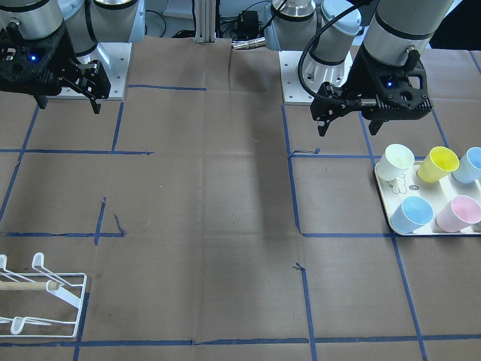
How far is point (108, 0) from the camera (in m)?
0.874
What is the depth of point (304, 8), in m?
0.895
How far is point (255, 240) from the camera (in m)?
0.854
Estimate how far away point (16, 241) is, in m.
0.826
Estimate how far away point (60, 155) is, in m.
0.945
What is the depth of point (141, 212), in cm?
87.3
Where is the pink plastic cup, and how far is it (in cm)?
(463, 211), 87.4 cm
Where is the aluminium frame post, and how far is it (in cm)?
(205, 10), 109.0 cm
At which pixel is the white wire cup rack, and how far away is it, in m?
(38, 314), 0.748 m
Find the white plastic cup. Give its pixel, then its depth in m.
(396, 159), 0.943 m
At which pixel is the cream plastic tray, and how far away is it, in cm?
(437, 192), 94.2 cm
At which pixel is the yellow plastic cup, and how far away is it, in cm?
(439, 161), 93.3 cm
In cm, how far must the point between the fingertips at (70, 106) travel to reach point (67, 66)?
11.0
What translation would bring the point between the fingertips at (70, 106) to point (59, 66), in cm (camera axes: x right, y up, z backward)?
3.7, 3.1, 11.7
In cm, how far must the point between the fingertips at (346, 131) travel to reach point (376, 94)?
12.7
